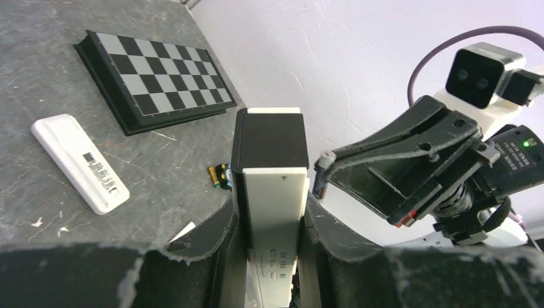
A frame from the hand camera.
Input: Which way is the chessboard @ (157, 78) from the fingertips, left or right, and how far?
Output: 20.4 centimetres to the left.
Input: How far ahead of your fingertips is the chessboard, counting only the way the gripper faces?
Output: 33.0 centimetres.
